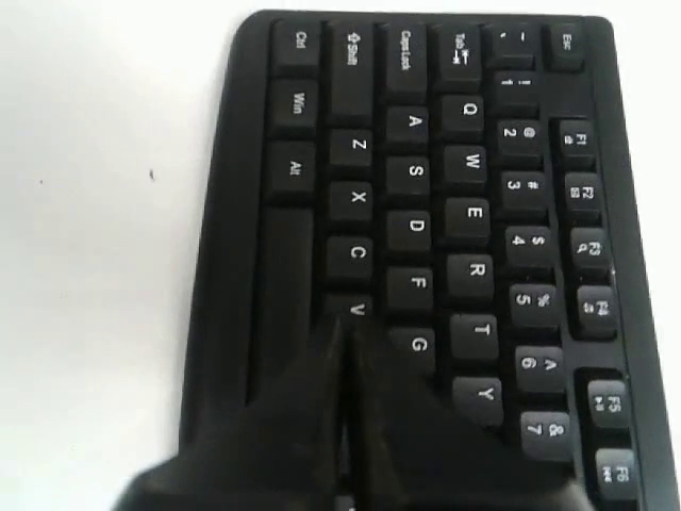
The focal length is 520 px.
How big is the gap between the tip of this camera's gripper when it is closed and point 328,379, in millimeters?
36

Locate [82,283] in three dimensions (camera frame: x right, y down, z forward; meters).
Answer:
(-0.089, 0.017, 0.182)

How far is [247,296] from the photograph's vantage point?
0.166m

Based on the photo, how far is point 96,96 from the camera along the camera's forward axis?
200mm

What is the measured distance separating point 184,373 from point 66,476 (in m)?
0.048

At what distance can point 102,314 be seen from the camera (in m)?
0.179

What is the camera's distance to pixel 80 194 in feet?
0.624

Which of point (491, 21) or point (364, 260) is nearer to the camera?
point (364, 260)

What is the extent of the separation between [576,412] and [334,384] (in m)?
0.103

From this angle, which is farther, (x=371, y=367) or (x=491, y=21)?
(x=491, y=21)

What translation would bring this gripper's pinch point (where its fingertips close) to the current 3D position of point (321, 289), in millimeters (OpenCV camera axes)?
(-7, -16, 45)

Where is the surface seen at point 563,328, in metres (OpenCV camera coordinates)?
(0.069, 0.029, 0.163)

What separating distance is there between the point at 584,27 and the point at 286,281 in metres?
0.142

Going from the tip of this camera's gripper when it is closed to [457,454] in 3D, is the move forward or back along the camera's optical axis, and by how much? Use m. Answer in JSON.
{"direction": "back", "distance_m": 0.058}

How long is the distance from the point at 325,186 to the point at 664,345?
0.129m

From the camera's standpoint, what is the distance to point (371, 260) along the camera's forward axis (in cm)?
16.6

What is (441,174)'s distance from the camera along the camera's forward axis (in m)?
0.174

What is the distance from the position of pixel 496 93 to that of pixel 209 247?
0.364ft

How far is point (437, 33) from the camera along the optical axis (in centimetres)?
18.8

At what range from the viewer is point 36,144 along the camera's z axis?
0.195 m

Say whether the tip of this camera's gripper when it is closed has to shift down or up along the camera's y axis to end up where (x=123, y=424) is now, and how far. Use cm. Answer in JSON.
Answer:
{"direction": "down", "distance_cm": 2.8}

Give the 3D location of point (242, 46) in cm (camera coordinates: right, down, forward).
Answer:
(-3.6, -6.8, 19.1)

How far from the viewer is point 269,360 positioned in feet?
0.523

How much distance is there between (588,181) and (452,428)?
0.425ft

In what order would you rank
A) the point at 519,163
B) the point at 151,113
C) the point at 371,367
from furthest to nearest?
1. the point at 151,113
2. the point at 519,163
3. the point at 371,367

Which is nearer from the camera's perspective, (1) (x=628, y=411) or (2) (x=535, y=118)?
(1) (x=628, y=411)

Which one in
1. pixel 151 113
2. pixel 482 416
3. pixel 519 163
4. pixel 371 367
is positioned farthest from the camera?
pixel 151 113
